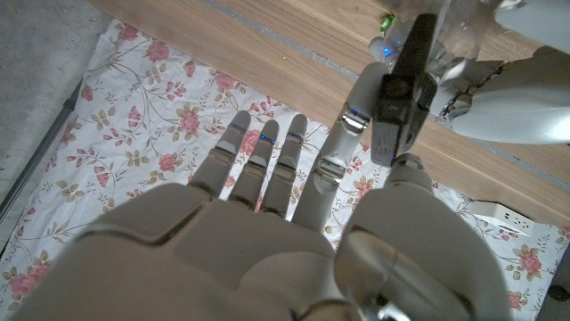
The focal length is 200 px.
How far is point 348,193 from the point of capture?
631 millimetres

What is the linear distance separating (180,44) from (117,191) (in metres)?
0.421

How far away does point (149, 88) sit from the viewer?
22.60 inches

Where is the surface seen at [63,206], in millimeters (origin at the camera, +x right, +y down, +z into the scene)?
(-620, 99, 546)

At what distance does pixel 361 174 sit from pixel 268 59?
1.379 ft

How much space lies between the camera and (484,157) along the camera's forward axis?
41.3cm

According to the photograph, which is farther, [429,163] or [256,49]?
[429,163]

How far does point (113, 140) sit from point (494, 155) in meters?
0.921

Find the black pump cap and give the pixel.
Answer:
(401, 99)

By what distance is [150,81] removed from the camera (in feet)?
1.883

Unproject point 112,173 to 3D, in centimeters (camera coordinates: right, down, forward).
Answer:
(-50.1, 1.6, 56.4)

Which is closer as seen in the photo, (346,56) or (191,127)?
(346,56)

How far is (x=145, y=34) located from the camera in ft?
1.865

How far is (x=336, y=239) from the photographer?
0.622 meters

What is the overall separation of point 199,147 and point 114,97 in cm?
26.0

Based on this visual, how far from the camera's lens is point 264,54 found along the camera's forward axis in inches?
16.20

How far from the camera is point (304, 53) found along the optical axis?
14.01 inches

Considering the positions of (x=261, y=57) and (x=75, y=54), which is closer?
(x=261, y=57)
